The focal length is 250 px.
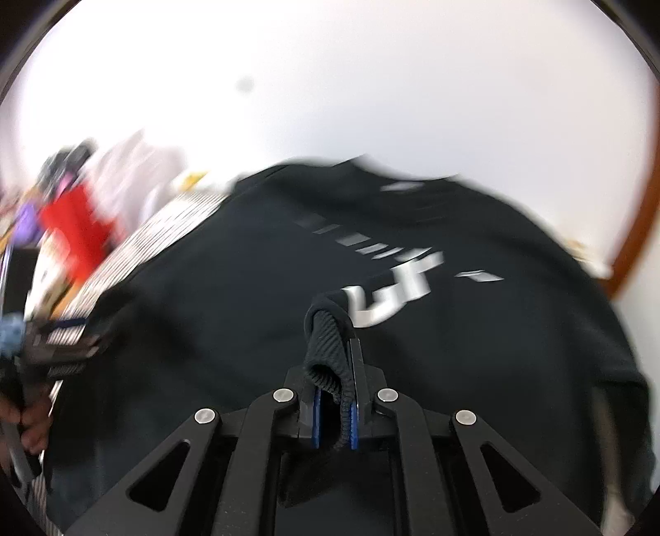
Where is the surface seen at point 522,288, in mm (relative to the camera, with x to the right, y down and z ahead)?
(217, 10, 240)

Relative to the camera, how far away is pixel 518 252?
0.284 meters

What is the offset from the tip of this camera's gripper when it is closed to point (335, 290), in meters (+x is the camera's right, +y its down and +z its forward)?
(-0.001, -0.027, 0.102)

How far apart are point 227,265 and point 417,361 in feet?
0.683

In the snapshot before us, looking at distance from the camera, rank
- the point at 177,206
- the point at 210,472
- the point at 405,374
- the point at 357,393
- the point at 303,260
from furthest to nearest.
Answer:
the point at 177,206 → the point at 303,260 → the point at 405,374 → the point at 357,393 → the point at 210,472

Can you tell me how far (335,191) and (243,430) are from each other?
0.338 metres

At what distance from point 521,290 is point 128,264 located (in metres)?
0.523

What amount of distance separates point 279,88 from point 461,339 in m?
0.446

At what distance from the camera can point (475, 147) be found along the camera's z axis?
0.323 m

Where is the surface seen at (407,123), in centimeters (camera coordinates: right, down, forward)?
(11.3, -24.3, 33.3)

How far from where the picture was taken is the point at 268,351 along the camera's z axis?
0.186 m

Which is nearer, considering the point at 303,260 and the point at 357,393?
the point at 357,393

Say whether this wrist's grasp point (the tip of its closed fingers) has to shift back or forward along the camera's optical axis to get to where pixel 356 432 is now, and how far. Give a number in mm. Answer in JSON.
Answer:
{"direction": "back", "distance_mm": 60}

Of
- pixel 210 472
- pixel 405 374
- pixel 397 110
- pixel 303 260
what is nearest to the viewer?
pixel 210 472

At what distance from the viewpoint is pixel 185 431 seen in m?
0.056

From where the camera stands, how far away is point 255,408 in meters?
0.070

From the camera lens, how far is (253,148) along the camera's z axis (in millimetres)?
419

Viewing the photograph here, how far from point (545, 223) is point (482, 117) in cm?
22.7

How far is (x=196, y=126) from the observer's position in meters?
0.404

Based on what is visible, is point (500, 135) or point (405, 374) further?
point (500, 135)

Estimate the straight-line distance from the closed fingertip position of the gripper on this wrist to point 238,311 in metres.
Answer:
0.120

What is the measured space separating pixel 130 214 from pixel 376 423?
602 mm

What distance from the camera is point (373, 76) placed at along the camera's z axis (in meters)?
0.296

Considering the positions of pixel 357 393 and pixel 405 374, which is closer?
pixel 357 393

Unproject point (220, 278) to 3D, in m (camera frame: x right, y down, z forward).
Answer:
(-0.115, -0.002, 0.241)

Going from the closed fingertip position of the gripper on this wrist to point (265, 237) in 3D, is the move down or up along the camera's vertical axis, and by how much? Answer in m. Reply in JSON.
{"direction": "up", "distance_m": 0.088}

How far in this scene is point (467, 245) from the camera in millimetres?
299
